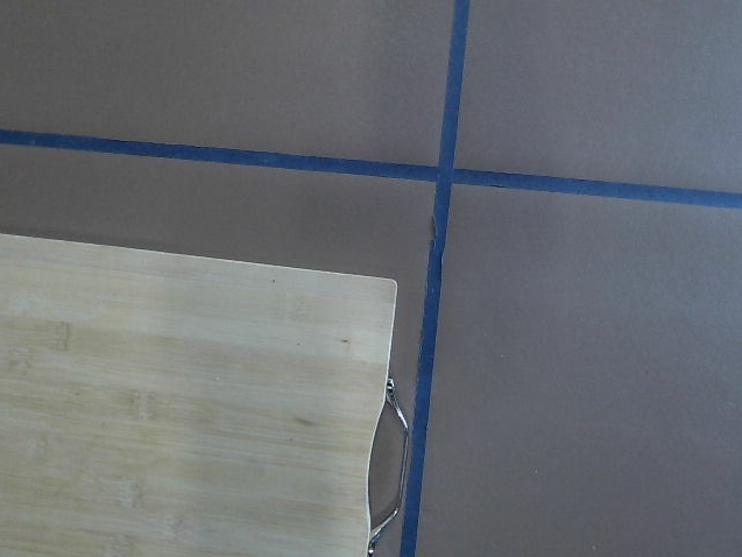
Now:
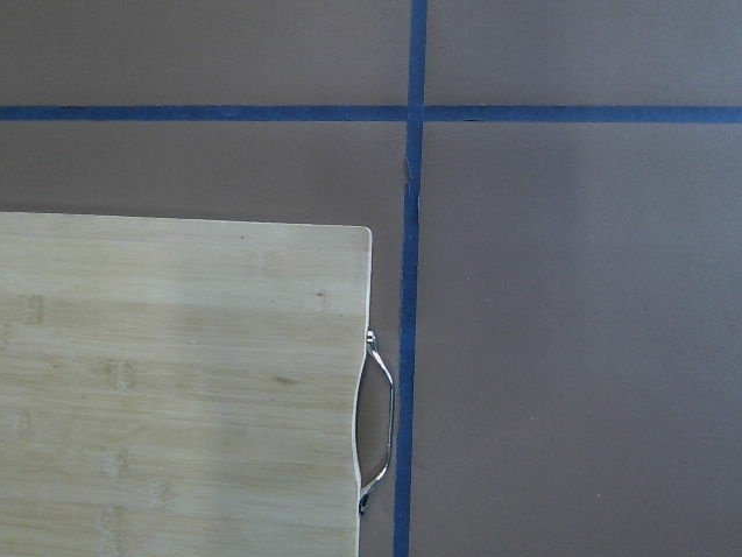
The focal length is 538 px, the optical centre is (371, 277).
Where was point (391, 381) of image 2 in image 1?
[406, 428]
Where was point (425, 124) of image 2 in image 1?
[453, 185]
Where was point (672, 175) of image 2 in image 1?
[678, 252]
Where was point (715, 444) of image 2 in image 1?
[704, 504]
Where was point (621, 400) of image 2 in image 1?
[620, 458]
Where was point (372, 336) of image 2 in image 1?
[391, 383]
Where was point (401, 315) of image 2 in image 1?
[419, 364]
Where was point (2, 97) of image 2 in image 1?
[42, 124]
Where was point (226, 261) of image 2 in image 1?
[255, 303]
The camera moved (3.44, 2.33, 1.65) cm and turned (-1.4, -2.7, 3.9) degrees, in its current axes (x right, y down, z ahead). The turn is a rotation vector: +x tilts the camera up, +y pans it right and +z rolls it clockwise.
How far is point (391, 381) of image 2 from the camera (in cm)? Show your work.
Match in image 1: (406, 428)
Lens distortion: small
Corrected for the turn = (406, 428) rotated by (1.4, 2.7, -3.9) degrees = (441, 411)
Disparity in x = 441 - 391 = 50 px
Pixels from centre = 441 - 371 = 70 px
Depth = (focal length * move right - pixels from centre * move ahead) / disparity = (538 * 3.44 - 70 * 1.65) / 50 = (1850.72 - 115.5) / 50 = 1735.22 / 50 = 34.7 cm
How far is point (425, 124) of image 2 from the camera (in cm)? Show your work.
Match in image 1: (453, 185)
Lens distortion: small
Corrected for the turn = (453, 185) rotated by (1.4, 2.7, -3.9) degrees = (473, 164)
Disparity in x = 473 - 425 = 48 px
Pixels from centre = 473 - 371 = 102 px
Depth = (focal length * move right - pixels from centre * move ahead) / disparity = (538 * 3.44 - 102 * 1.65) / 48 = (1850.72 - 168.3) / 48 = 1682.42 / 48 = 35.1 cm
